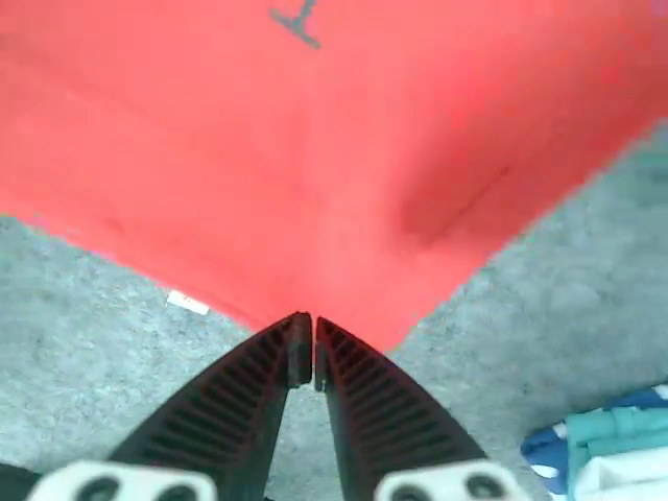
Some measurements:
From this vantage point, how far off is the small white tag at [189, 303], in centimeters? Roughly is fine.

21 centimeters

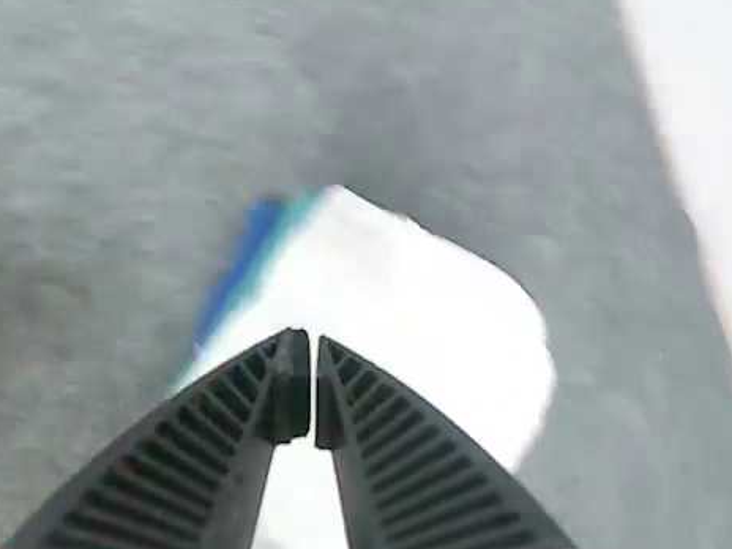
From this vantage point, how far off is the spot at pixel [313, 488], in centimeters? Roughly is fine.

30 centimeters

